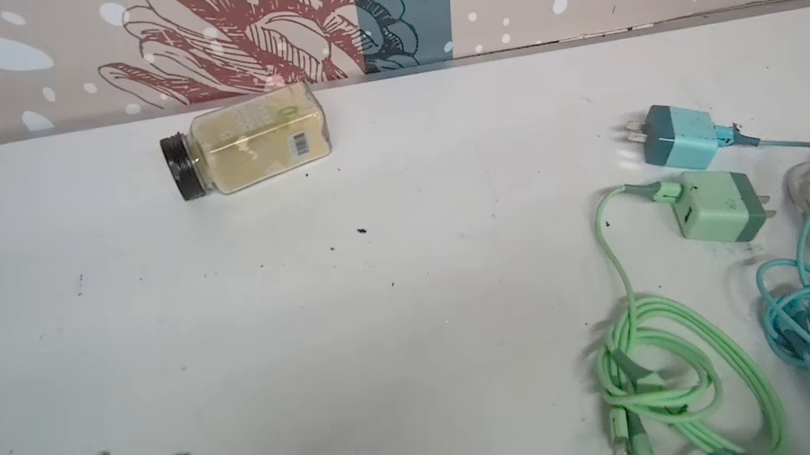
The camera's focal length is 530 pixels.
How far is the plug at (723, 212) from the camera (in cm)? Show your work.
Real span ≈ 4.4 cm
Opposite edges: (721, 241), (726, 172)
Span in pixels = √((726 - 721)² + (241 - 172)²) = 69 px
Distance = focal length · real span / span in pixels = 530 · 4.4 / 69 = 33.8 cm
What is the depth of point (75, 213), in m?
0.364
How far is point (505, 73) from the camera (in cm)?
47.7
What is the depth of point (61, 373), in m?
0.289
